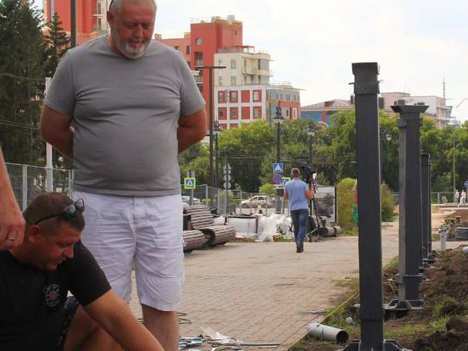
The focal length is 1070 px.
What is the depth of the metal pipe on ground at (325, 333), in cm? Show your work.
Edges: (307, 328), (349, 338)
Physical size ≈ 32.9 cm
Size in the image = √((349 − 307)² + (338 − 328)²) = 43 px
Depth = focal length × physical size / size in the image = 1070 × 32.9 / 43 = 818.7 cm
